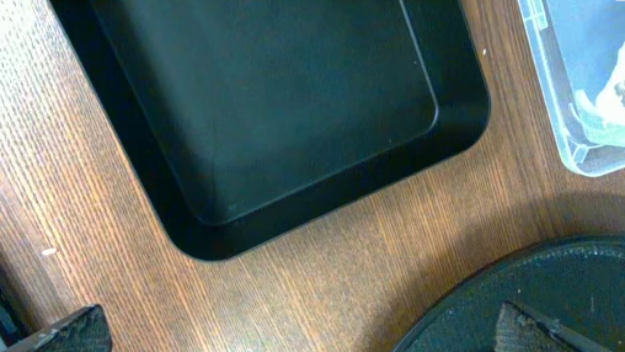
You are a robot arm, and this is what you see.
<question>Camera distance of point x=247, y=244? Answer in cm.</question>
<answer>I'd say 22 centimeters.</answer>
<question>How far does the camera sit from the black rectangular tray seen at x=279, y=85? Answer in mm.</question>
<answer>It's roughly 239 millimeters from the lens.</answer>
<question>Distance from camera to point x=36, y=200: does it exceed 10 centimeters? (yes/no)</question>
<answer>Yes</answer>
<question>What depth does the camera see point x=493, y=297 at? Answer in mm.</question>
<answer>It's roughly 282 millimeters from the lens.</answer>
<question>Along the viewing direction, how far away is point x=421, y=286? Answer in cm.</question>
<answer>It's 28 centimeters away.</answer>
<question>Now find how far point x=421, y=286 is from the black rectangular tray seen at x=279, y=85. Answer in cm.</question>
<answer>About 16 centimeters.</answer>
